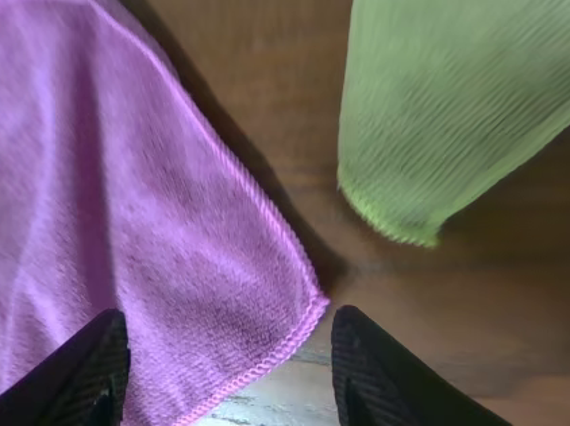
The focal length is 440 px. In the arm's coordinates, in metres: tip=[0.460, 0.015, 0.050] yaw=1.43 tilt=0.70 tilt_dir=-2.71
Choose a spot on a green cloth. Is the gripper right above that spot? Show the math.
Green cloth: pixel (505, 27)
Going straight down, the gripper lands at: (295, 308)
Error right in the picture ≈ 0.065 m
Error up in the picture ≈ 0.082 m
Picture right, in the arm's axes = (cos(yaw), sin(yaw)) = (cos(1.43), sin(1.43)) = (0.140, 0.990)
Picture up, in the arm's axes = (-sin(yaw), cos(yaw)) = (-0.990, 0.140)
Move = error right × picture right + error up × picture up = 0.065 × (0.140, 0.990) + 0.082 × (-0.990, 0.140) = (-0.072, 0.076) m
Goal = tip + move = (0.460, 0.015) + (-0.072, 0.076) = (0.388, 0.091) m
Distance to move = √((-0.072)² + 0.076²) = 0.105 m
Lined up (within 0.02 m)? 0.105 ≥ 0.02, so no
